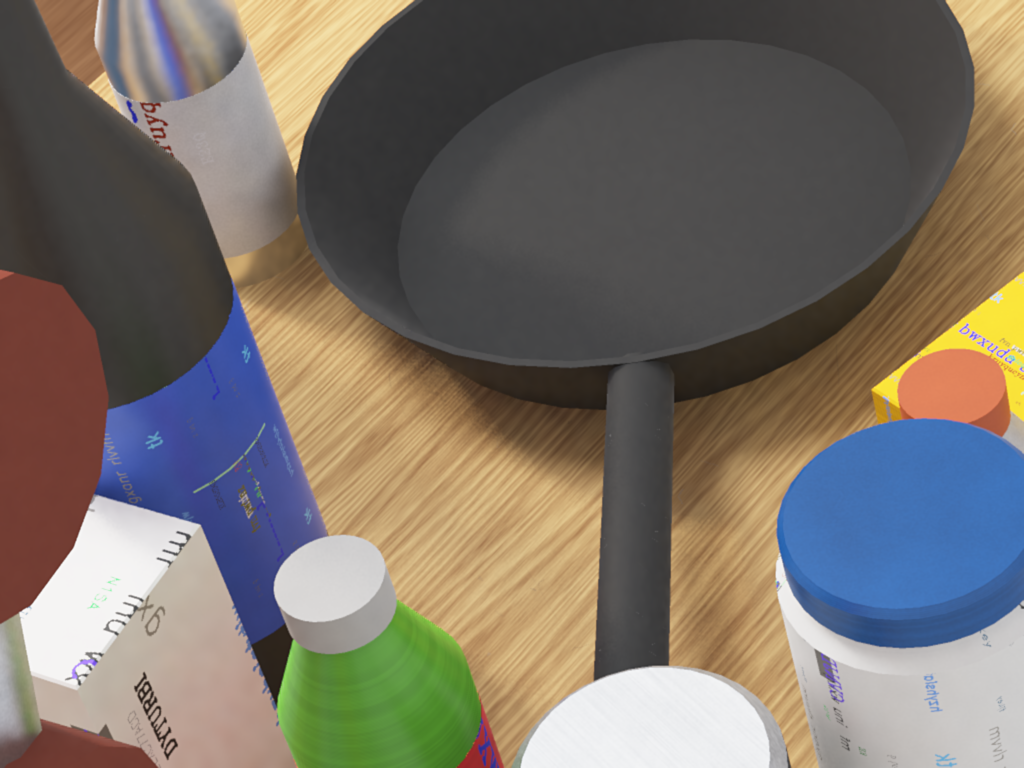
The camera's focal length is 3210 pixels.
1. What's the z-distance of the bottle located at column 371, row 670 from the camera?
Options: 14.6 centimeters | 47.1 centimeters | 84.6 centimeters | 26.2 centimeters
84.6 centimeters
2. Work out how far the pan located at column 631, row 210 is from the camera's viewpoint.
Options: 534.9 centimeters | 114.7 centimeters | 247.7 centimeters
114.7 centimeters
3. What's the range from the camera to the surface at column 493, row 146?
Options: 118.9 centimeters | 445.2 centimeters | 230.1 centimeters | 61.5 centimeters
118.9 centimeters
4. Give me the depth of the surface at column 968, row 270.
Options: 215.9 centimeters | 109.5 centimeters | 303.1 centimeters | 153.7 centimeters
109.5 centimeters
